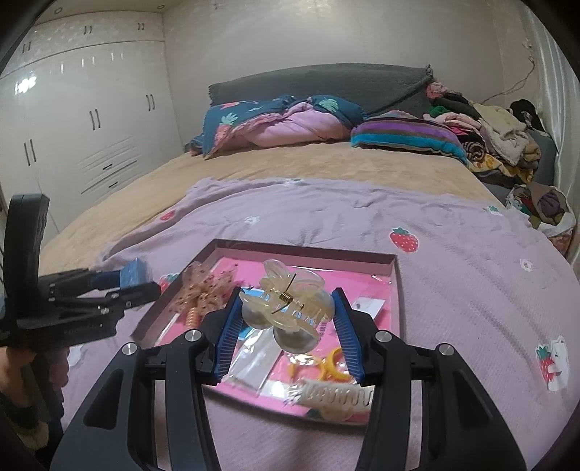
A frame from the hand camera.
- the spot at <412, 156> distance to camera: 32.8 inches
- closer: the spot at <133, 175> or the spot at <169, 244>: The spot at <169, 244>
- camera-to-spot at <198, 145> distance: 54.2 inches
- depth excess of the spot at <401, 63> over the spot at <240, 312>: 47.9 inches
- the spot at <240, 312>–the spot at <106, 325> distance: 4.0 inches
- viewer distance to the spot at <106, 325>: 4.1 inches
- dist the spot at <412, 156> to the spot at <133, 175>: 100.1 inches
